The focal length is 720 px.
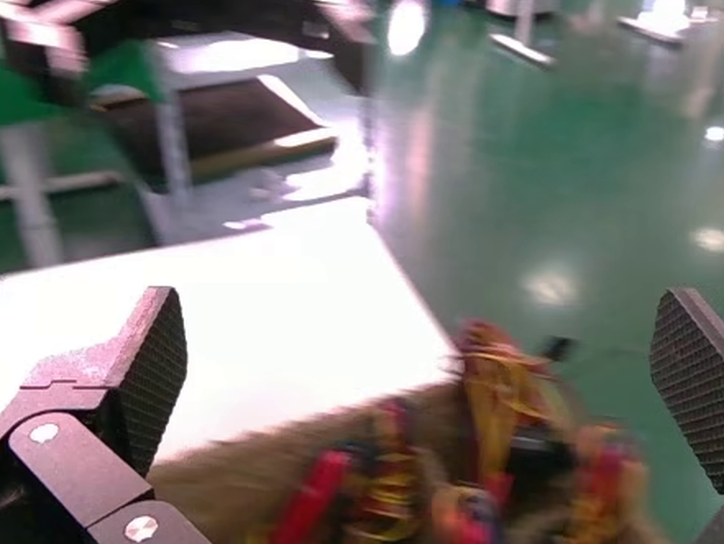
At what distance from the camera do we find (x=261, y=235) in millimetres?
1146

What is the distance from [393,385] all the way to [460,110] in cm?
235.3

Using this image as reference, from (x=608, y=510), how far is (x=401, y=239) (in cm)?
188.5

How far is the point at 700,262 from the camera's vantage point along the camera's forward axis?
2116 mm

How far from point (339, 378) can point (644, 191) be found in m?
1.95

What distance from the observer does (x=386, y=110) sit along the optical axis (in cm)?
304.8

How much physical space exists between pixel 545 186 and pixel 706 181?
591 mm

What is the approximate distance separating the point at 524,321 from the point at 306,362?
1.12m

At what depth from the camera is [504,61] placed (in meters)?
3.55

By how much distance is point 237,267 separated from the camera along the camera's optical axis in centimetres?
107.6

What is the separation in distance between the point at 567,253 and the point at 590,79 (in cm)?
152.9

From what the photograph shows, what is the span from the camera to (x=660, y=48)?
3.69 metres

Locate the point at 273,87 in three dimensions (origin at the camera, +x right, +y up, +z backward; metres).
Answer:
(-0.265, 0.551, -2.143)

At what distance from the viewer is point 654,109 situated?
306.4cm

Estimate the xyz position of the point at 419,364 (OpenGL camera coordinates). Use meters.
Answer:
(0.072, -0.115, -0.903)

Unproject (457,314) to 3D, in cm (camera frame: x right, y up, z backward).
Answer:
(25.7, -11.5, -193.3)

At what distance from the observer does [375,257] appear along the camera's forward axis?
1090mm

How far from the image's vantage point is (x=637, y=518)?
39.0 centimetres

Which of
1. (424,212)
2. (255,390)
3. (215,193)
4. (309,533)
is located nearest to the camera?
(309,533)

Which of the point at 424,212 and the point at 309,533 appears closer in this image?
the point at 309,533

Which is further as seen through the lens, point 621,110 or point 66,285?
point 621,110

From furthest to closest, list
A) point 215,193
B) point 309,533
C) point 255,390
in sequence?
point 215,193
point 255,390
point 309,533
